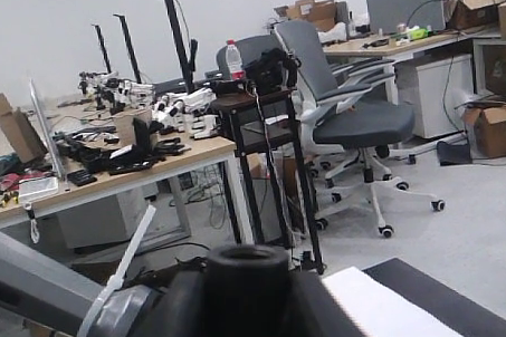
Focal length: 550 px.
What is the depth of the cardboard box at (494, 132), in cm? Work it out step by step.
Real span ≈ 30.6 cm
Edge pixels: (494, 108), (496, 158)
Span in the image = √((496 − 494)² + (158 − 108)²) = 50 px
Distance = focal length × real span / span in the image = 550 × 30.6 / 50 = 336.6 cm
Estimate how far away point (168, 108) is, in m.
2.18
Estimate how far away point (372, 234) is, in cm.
266.6
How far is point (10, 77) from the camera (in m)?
3.99
